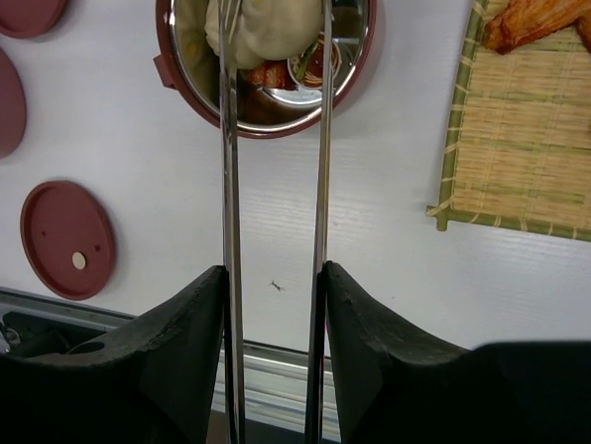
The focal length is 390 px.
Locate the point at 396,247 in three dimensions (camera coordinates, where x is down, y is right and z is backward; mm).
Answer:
(23, 89, -349)

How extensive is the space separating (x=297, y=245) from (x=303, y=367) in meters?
0.14

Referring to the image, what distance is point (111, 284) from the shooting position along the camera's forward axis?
1.546 ft

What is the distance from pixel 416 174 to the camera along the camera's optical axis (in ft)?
1.07

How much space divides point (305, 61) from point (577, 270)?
0.27 metres

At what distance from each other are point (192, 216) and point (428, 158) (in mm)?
236

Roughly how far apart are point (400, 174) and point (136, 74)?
0.27m

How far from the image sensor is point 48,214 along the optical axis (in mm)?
462

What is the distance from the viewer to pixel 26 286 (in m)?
0.52

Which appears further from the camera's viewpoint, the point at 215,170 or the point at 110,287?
the point at 110,287

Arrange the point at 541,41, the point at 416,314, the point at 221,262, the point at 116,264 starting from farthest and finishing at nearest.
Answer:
the point at 116,264 > the point at 221,262 > the point at 416,314 > the point at 541,41

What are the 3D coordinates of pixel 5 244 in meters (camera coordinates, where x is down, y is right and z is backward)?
(0.030, -0.387, -0.511)

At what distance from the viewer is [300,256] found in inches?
15.01

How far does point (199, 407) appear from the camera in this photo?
0.09 m

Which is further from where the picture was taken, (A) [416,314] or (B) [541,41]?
(A) [416,314]

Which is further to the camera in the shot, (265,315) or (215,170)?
(265,315)

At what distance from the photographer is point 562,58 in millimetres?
270

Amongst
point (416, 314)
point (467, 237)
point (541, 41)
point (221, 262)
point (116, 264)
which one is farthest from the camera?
point (116, 264)

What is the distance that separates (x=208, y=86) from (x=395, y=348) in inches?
10.36

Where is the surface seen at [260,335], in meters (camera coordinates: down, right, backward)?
(0.122, -0.038, -0.423)

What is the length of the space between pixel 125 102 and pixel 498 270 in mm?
383

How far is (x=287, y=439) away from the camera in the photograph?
455 mm

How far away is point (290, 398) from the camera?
17.13 inches
